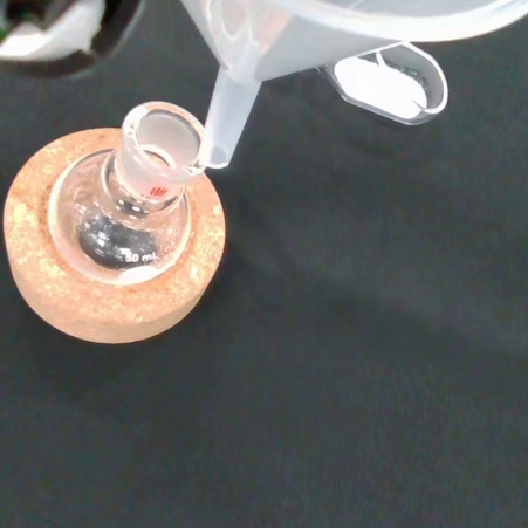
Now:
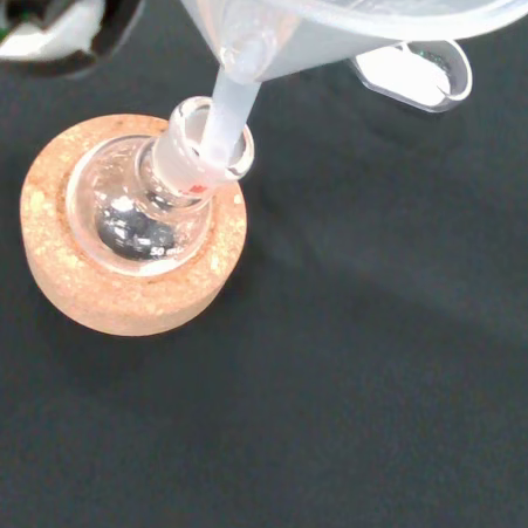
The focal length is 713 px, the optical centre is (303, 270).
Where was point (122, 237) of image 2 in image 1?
[102, 246]
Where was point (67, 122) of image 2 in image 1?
[50, 136]
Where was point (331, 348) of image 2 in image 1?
[309, 354]
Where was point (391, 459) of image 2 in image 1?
[367, 462]
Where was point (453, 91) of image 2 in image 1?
[429, 105]
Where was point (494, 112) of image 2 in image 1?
[470, 124]
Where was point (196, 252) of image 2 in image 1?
[175, 261]
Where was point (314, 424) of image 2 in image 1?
[291, 428]
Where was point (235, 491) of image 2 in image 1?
[214, 493]
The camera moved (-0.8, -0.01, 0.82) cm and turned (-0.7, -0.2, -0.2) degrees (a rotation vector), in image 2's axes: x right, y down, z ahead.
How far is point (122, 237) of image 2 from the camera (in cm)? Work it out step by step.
Match in image 1: (102, 246)
Lens distortion: small
Without the rotation = (102, 246) rotated by (0.7, 0.2, 0.2) degrees = (105, 237)
Shift in x = 105 - 122 = -17 px
Pixels from centre = 105 - 303 = -198 px
Depth = (focal length · move right - pixels from centre · move ahead) / shift = (713 · (-0.8) - (-198) · 0.82) / (-17) = (-570.4 - (-162.36)) / (-17) = -408.04 / (-17) = 24.0 cm
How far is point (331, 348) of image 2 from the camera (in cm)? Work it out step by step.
Match in image 1: (309, 354)
Lens distortion: small
Without the rotation = (309, 354) rotated by (0.7, 0.2, 0.2) degrees = (311, 345)
Shift in x = 311 - 331 = -20 px
Pixels from centre = 311 - 303 = 8 px
Depth = (focal length · move right - pixels from centre · move ahead) / shift = (713 · (-0.8) - 8 · 0.82) / (-20) = (-570.4 - 6.56) / (-20) = -576.96 / (-20) = 28.8 cm
